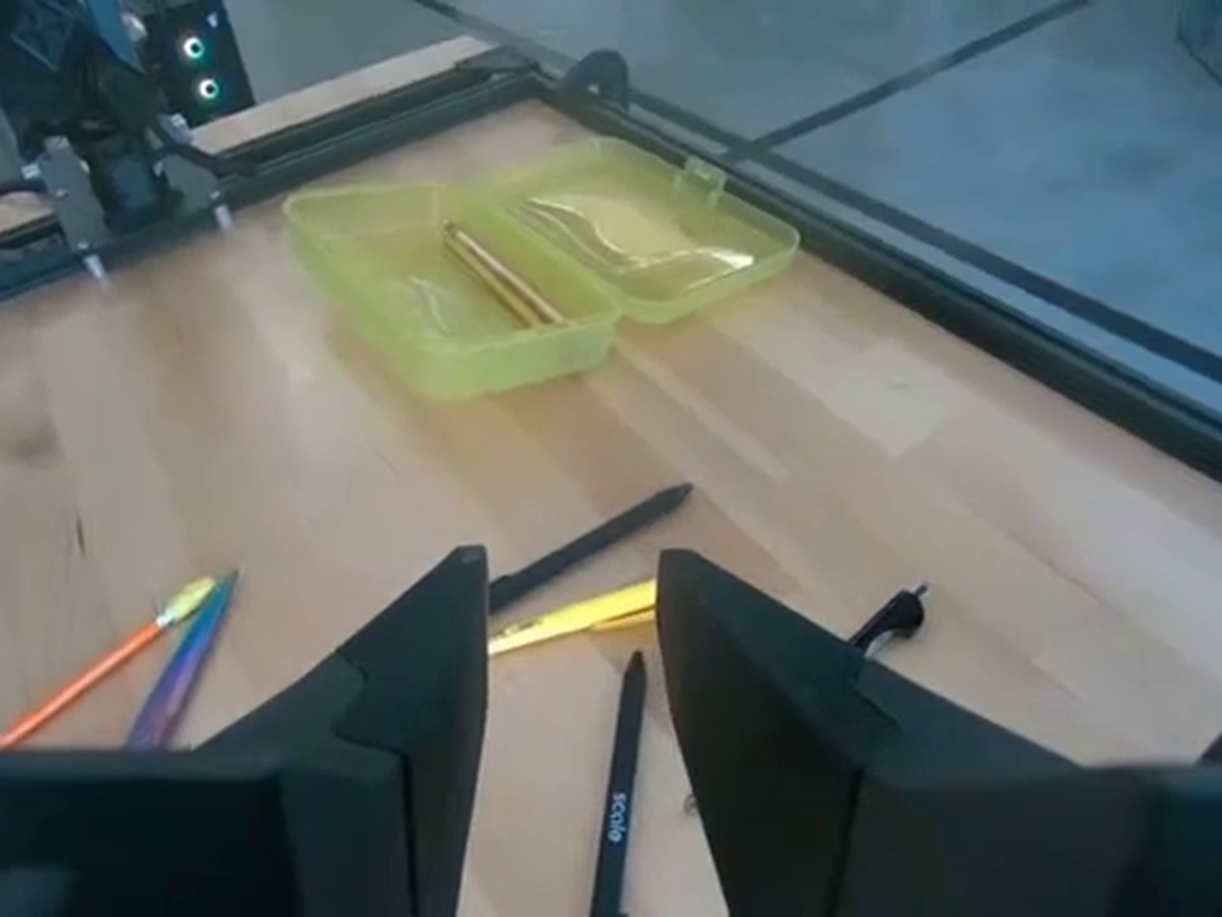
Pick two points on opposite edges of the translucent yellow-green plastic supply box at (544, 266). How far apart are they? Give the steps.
Actual size: about 30.6 cm
Endpoints: (337, 303), (784, 225)
Size in the image = sqrt((784 - 337)^2 + (303 - 225)^2) = 454 px
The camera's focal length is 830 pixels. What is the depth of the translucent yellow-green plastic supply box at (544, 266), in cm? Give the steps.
Distance from the camera = focal length * actual size / size in the image = 830 * 30.6 / 454 = 55.9 cm
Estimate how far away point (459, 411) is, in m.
0.488
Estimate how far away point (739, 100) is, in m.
2.712
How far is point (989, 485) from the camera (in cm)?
40.6
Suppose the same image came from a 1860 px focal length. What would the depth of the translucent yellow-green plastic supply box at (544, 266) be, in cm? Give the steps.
Distance from the camera = focal length * actual size / size in the image = 1860 * 30.6 / 454 = 125.4 cm
